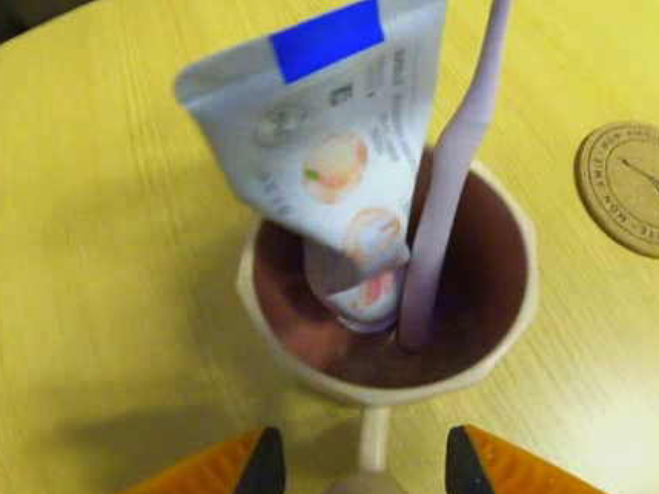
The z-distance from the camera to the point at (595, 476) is 7.0 in.
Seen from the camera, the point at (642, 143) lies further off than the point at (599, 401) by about 2.0 in.
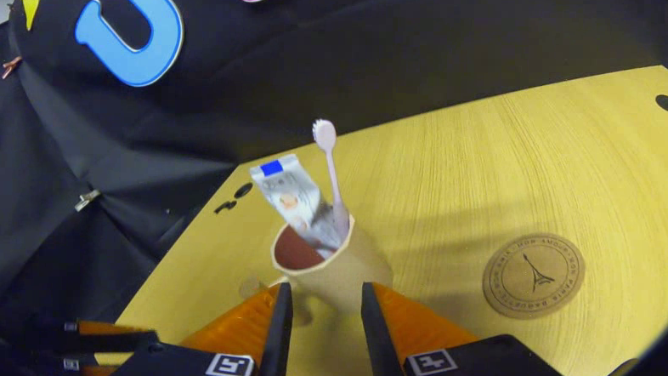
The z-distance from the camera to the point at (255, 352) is 3.3 in.
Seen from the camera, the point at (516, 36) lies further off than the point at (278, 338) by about 6.6 in.
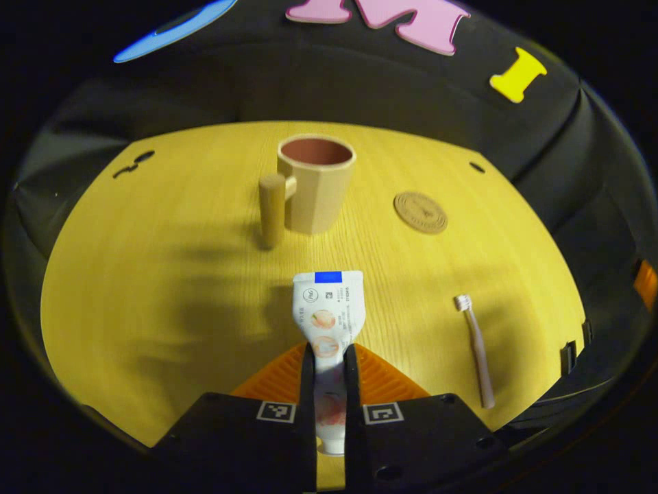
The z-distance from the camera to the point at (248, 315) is 7.6 in.
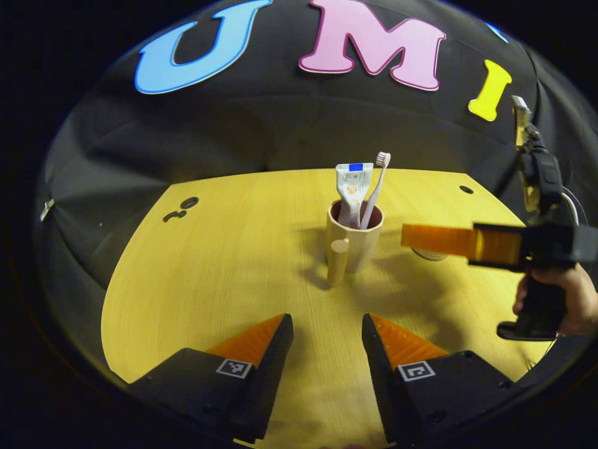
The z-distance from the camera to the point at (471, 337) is 6.7 in.
